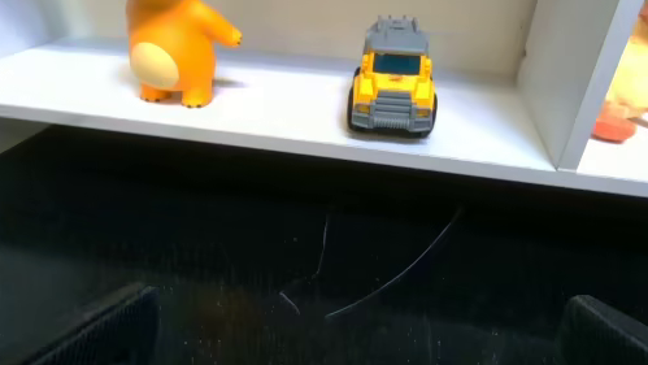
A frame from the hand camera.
What is the distance between the camera and the orange toy at pixel column 172, row 24?
A) 41.1 inches
B) 22.5 inches
C) 12.3 inches
Answer:
C
Tell me if the truck at pixel column 395, row 75 is beyond 6 inches from the camera.
A) Yes
B) No
Answer:
A
how far away is the spot at pixel column 403, row 101 from the camera in this shot
A) 22.1 inches
B) 11.1 inches
Answer:
B
Note to self: check how much farther the spot at pixel column 18, row 208 is from the camera than the spot at pixel column 386, row 261.
A) 1.4 inches
B) 0.9 inches
C) 2.1 inches
D) 3.3 inches
Answer:
C
Estimate how far from the lens the spot at pixel column 56, row 337 is.
A) 2.9 inches
B) 1.8 inches
C) 4.5 inches
Answer:
A
Is the spot at pixel column 527, row 270 less than 30 inches away from where the picture was taken?
A) No
B) Yes
Answer:
B
distance camera the spot at pixel column 522, row 192
A) 9.3 inches
B) 16.1 inches
Answer:
B
